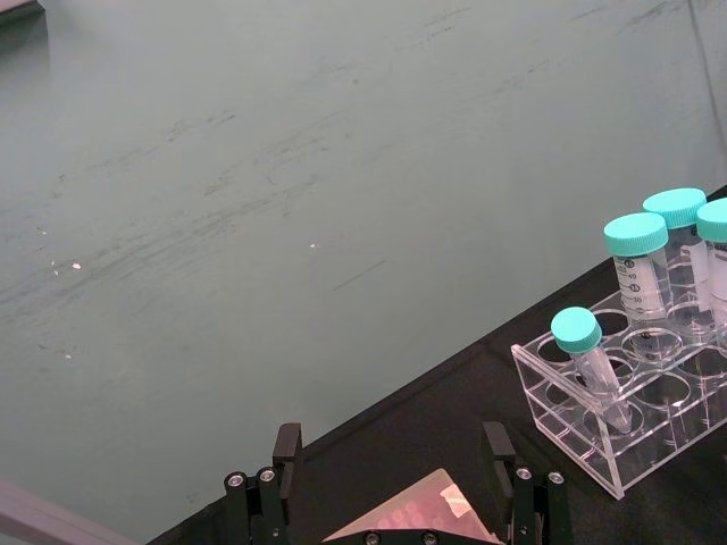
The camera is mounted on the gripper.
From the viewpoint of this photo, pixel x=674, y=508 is 325 mm away.
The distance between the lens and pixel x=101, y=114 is 613 mm.
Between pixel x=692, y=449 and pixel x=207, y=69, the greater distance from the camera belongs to pixel x=207, y=69.
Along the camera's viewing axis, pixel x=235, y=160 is 680 mm out.
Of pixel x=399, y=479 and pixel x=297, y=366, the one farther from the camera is pixel x=297, y=366.
